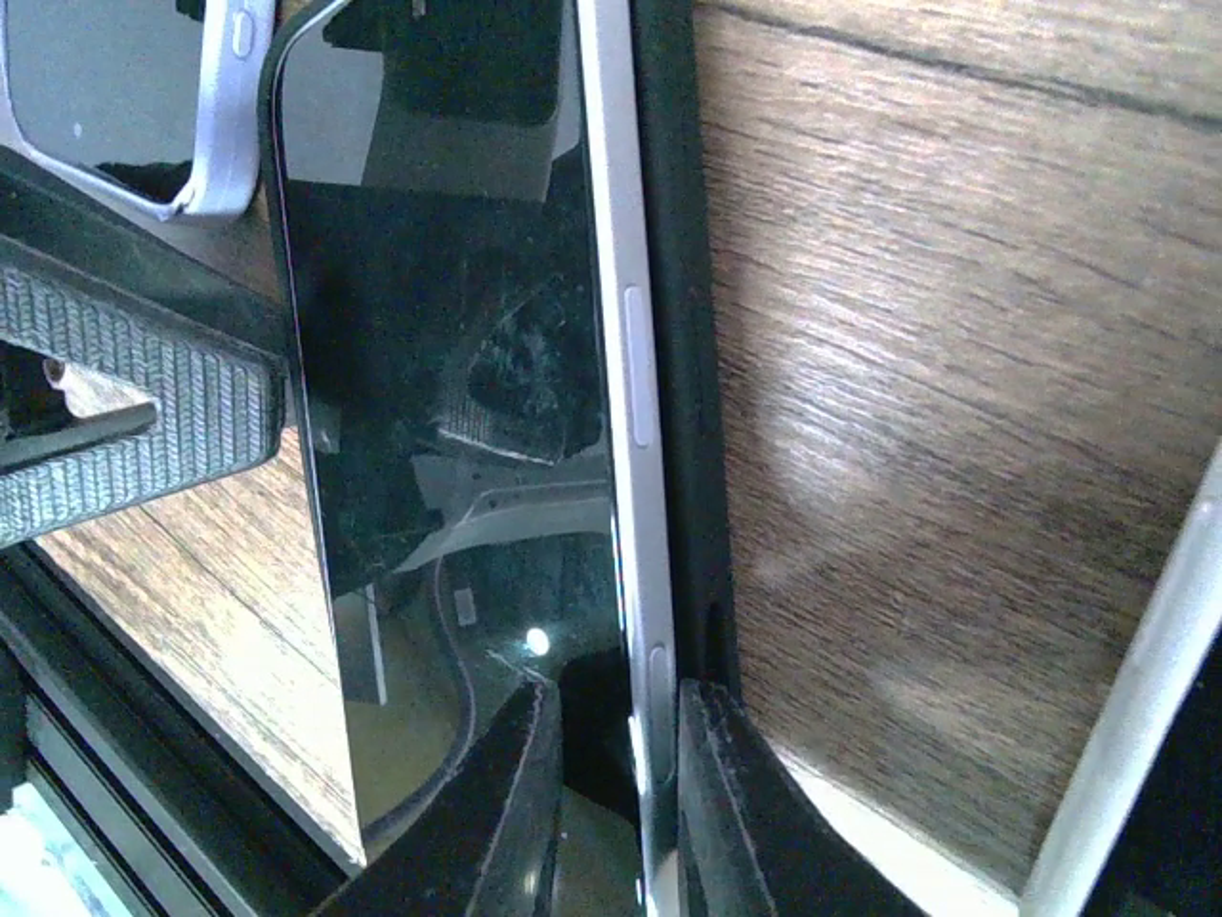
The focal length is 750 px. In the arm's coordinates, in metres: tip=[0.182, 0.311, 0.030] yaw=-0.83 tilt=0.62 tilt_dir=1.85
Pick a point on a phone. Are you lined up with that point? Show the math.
Phone: at (128, 94)
Going straight down, the gripper lands at: (685, 673)
Error right in the image ≈ -0.107 m
Error up in the image ≈ 0.094 m
Image right, in the arm's axes = (cos(yaw), sin(yaw)) = (cos(-0.83), sin(-0.83)) = (0.675, -0.738)
Image up, in the arm's axes = (-sin(yaw), cos(yaw)) = (0.738, 0.675)
Move = error right × image right + error up × image up = -0.107 × (0.675, -0.738) + 0.094 × (0.738, 0.675) = (-0.003, 0.142) m
Target = tip + move = (0.182, 0.311) + (-0.003, 0.142) = (0.179, 0.453) m
Distance to move = √((-0.003)² + 0.142²) = 0.142 m
Lined up (within 0.02 m)? 0.142 ≥ 0.02, so no
